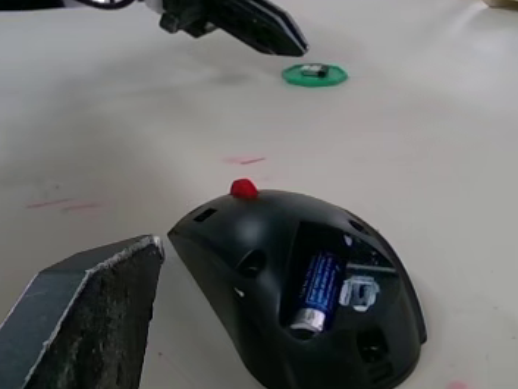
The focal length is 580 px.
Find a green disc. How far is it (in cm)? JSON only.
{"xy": [314, 74], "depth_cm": 41.9}
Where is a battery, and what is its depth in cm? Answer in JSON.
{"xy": [325, 272], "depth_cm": 18.1}
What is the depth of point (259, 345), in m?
0.169
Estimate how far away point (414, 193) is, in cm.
27.1
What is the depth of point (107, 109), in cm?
37.1
